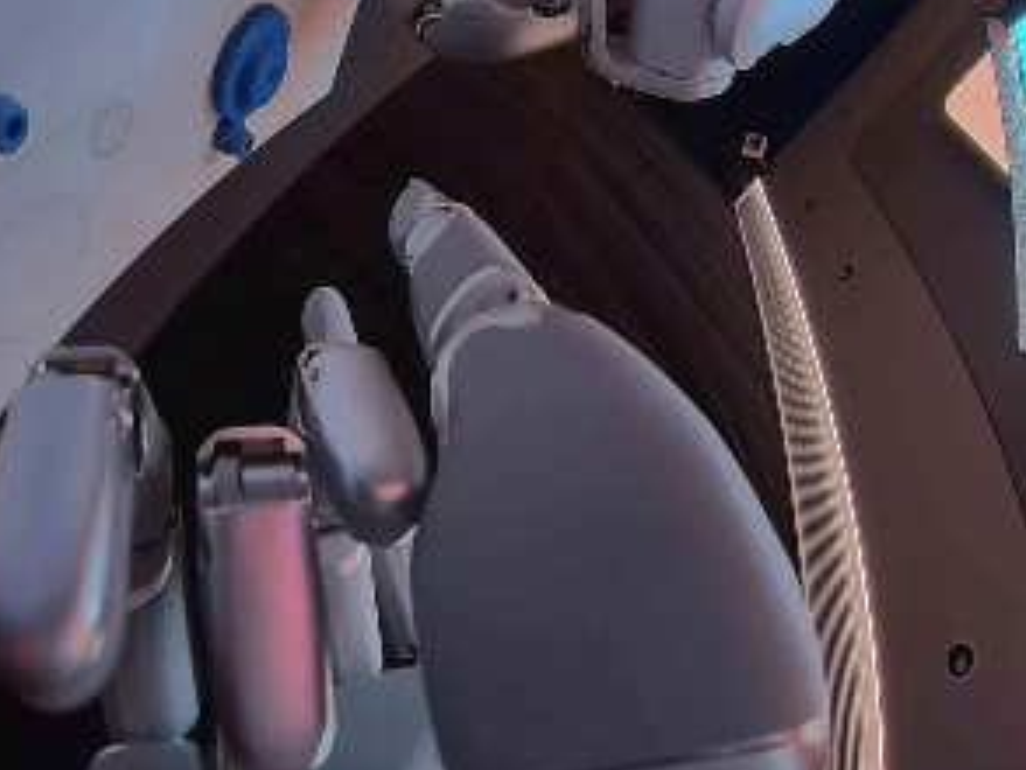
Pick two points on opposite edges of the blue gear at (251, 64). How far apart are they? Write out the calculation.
True size ≈ 6.0 cm
Edge pixels: (224, 120), (279, 10)
Size in the image = √((279 - 224)² + (120 - 10)²) = 123 px
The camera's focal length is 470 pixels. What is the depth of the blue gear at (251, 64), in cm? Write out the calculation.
Depth = focal length × true size / size in the image = 470 × 6.0 / 123 = 22.9 cm
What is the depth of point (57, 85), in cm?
12.4
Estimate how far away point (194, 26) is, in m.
0.183
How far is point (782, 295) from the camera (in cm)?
193.7
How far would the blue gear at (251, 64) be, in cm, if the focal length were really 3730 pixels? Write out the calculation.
Depth = focal length × true size / size in the image = 3730 × 6.0 / 123 = 182.0 cm
